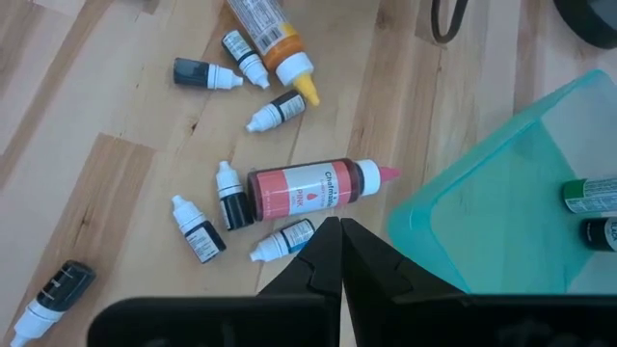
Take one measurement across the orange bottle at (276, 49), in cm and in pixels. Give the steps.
Actual size ~ 3.1 cm
Endpoints: (263, 58), (299, 36)
Size in pixels = sqrt((299 - 263)**2 + (58 - 36)**2) = 42 px
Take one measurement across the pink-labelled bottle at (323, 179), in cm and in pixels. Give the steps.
Actual size ~ 3.2 cm
Endpoints: (320, 162), (328, 207)
Size in pixels = sqrt((328 - 320)**2 + (207 - 162)**2) = 46 px
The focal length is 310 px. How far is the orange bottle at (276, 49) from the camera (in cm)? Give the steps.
Distance from the camera = focal length * actual size / size in pixels = 310 * 3.1 / 42 = 22.9 cm
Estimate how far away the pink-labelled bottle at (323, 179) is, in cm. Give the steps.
Distance from the camera = focal length * actual size / size in pixels = 310 * 3.2 / 46 = 21.6 cm
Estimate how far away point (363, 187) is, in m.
0.233
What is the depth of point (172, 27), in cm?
24.1
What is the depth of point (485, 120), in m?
0.322
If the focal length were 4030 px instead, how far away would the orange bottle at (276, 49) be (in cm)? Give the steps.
Distance from the camera = focal length * actual size / size in pixels = 4030 * 3.1 / 42 = 297.5 cm
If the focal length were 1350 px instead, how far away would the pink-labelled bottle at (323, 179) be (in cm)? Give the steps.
Distance from the camera = focal length * actual size / size in pixels = 1350 * 3.2 / 46 = 93.9 cm
